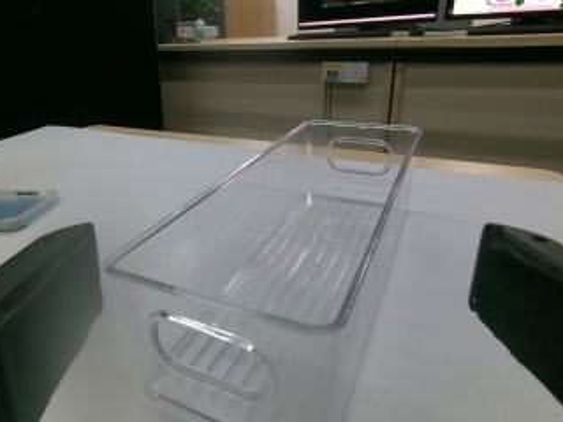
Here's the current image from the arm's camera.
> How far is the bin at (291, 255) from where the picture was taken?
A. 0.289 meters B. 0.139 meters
A
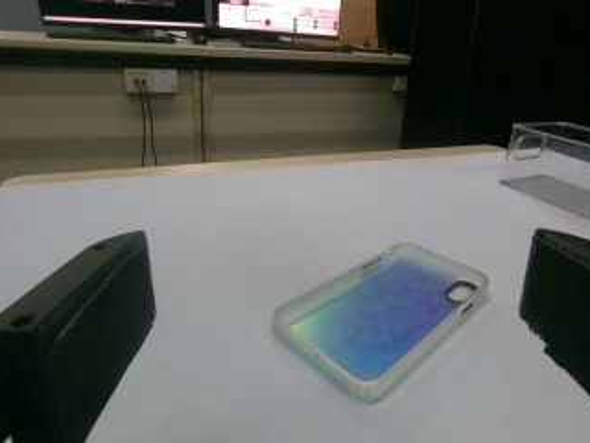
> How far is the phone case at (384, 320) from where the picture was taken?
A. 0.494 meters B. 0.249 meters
B
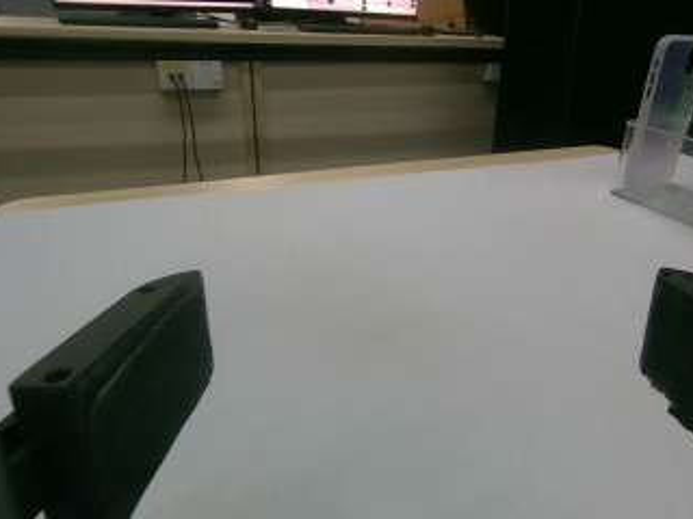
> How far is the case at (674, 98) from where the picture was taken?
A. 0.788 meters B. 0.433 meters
B
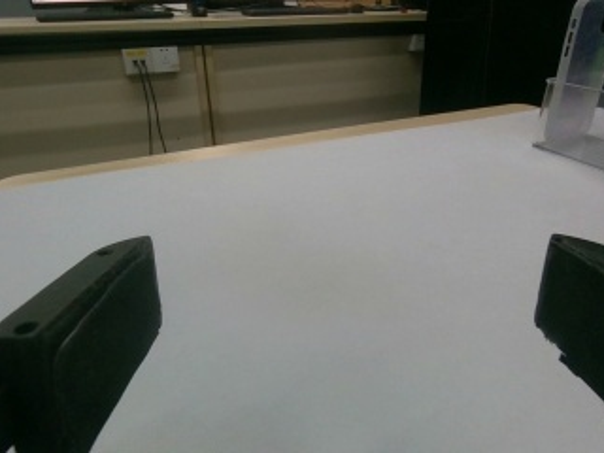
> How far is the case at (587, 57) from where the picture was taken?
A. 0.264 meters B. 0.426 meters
B
